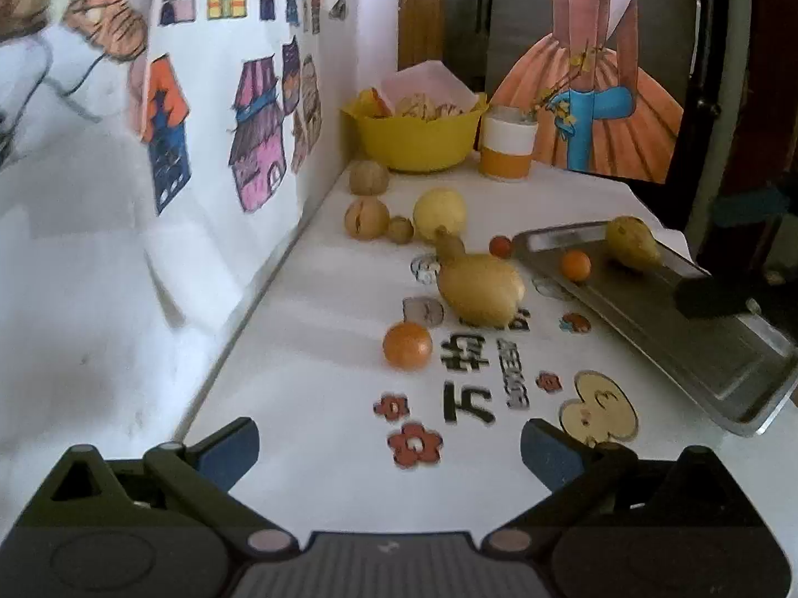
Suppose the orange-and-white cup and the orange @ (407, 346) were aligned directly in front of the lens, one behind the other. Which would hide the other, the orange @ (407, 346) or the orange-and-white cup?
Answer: The orange
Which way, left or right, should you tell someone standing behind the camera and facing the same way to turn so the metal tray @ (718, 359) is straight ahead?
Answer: Right
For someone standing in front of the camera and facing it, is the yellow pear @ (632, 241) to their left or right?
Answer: Left
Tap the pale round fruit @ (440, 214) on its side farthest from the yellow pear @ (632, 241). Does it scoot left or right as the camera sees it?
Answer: Right
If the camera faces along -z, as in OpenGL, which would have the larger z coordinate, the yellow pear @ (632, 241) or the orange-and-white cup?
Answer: The yellow pear
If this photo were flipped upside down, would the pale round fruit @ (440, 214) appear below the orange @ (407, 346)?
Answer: Yes
